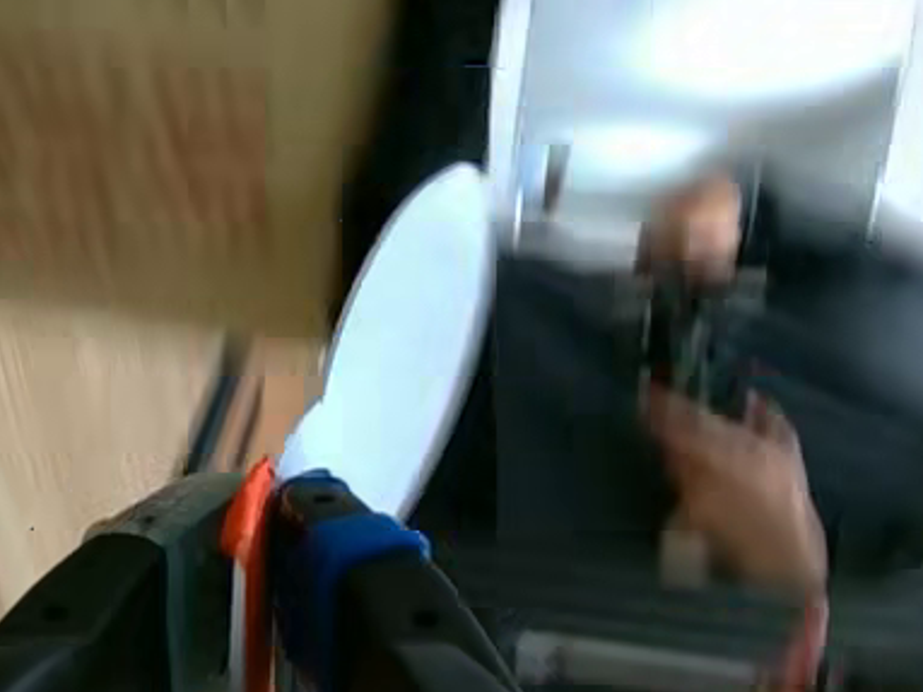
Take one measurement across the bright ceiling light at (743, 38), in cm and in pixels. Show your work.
Actual size: about 64.4 cm
Endpoints: (637, 38), (909, 38)
Size in the image = 909 - 637 = 272 px
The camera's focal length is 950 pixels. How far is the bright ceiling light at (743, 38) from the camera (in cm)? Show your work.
Depth = focal length * actual size / size in the image = 950 * 64.4 / 272 = 224.9 cm
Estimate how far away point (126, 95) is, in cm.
12.7
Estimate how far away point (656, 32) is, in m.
2.420
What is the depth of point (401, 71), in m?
0.116
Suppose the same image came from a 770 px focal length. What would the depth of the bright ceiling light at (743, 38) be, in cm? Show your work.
Depth = focal length * actual size / size in the image = 770 * 64.4 / 272 = 182.3 cm
